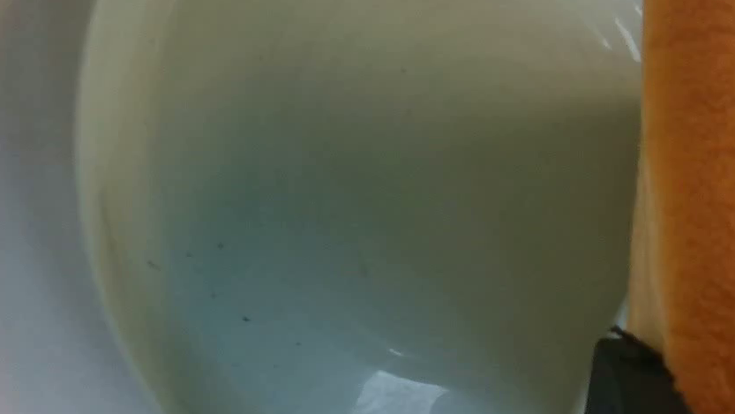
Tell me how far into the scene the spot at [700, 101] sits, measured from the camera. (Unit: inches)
about 4.0 in
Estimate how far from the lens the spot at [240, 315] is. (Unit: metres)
about 0.160 m
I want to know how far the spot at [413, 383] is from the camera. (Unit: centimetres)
about 17.7 cm
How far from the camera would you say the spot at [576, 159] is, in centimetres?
about 18.6 cm
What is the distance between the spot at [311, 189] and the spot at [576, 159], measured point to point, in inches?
about 2.6 in
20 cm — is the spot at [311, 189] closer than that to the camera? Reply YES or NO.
YES
